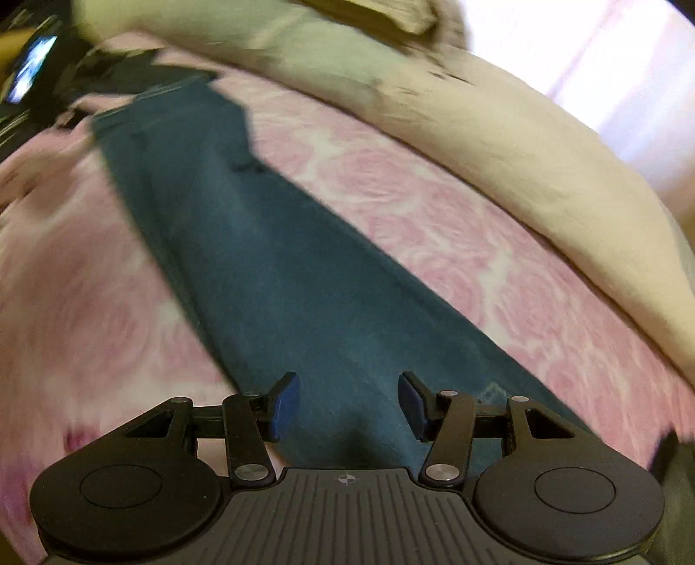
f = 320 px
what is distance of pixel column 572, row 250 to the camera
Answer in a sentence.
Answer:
The distance from the camera to pixel column 572, row 250 comes out to 404 millimeters.
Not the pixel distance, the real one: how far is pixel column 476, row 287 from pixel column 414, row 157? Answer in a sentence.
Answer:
Measured point to point, pixel column 476, row 287 and pixel column 414, row 157 are 234 millimeters apart.
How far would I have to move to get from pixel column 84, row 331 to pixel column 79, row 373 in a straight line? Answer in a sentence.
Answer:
As the crow flies, pixel column 84, row 331 to pixel column 79, row 373 is 40 millimeters.
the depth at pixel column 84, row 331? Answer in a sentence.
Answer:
Measured from the camera, pixel column 84, row 331 is 220 millimeters away.
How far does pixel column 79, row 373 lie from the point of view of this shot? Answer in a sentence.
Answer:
From the lens, pixel column 79, row 373 is about 202 millimeters away.
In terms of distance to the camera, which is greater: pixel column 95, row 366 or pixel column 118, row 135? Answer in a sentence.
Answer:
Between pixel column 95, row 366 and pixel column 118, row 135, the more distant from the lens is pixel column 118, row 135.
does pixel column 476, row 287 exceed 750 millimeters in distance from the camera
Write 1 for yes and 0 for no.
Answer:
0
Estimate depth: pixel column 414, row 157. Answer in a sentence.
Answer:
From where the picture was taken, pixel column 414, row 157 is about 457 millimeters away.
